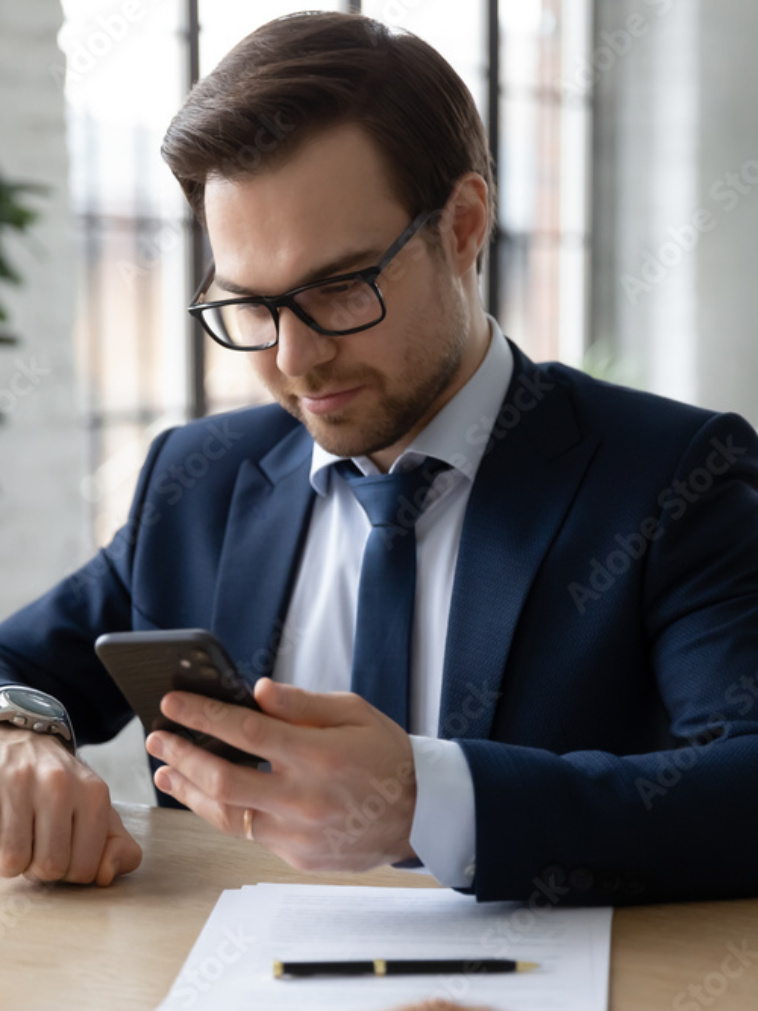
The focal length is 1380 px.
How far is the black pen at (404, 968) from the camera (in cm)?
90.3
